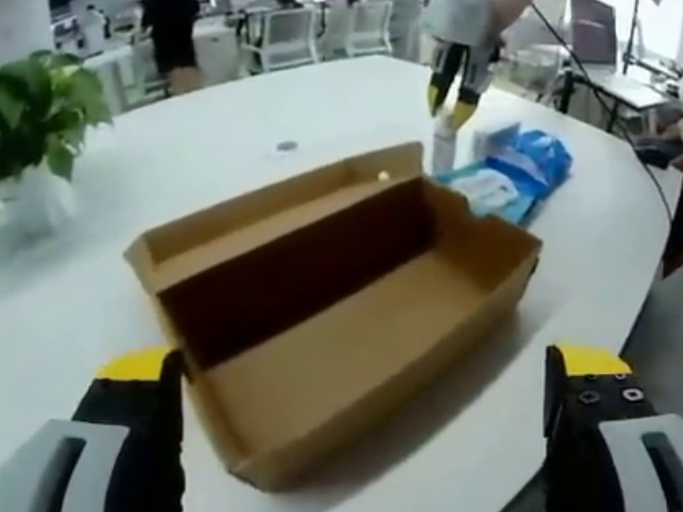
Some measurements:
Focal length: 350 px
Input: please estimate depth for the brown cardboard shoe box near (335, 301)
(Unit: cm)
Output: 35.0 centimetres.
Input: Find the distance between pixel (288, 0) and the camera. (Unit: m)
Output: 2.095 metres.
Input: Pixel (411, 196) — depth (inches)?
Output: 14.2 inches.
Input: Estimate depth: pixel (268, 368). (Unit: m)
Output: 0.295 metres.
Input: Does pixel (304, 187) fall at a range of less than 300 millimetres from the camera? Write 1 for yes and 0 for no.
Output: 0
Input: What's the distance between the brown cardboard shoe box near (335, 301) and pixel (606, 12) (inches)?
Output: 47.7 inches.
